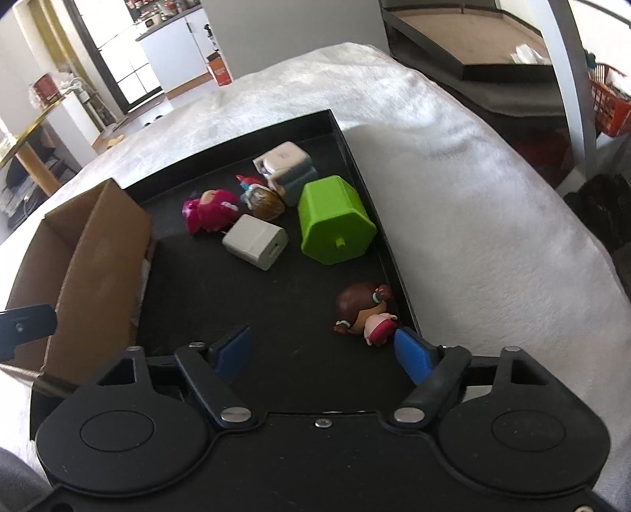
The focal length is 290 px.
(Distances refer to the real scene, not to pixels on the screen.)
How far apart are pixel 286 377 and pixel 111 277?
0.554 ft

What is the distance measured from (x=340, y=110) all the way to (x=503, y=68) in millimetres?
312

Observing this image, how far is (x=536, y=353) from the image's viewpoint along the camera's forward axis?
147mm

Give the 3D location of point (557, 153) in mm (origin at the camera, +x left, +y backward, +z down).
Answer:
(-467, -419, -211)

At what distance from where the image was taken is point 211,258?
0.26 m

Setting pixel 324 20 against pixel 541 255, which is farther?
pixel 324 20

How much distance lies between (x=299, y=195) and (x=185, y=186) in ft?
0.57

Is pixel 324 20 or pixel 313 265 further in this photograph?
pixel 324 20

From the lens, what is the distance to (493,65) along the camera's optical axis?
353 millimetres

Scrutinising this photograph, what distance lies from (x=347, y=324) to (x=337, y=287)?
4.0cm

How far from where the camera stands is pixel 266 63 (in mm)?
1276

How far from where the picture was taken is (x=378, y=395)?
0.16 m

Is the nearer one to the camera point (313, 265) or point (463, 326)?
point (463, 326)

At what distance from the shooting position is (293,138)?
12.78 inches

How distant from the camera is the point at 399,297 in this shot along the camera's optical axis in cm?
18.3

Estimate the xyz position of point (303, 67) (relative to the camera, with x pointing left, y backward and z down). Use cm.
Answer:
(3.9, -48.9, -37.6)

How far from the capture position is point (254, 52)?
47.73 inches
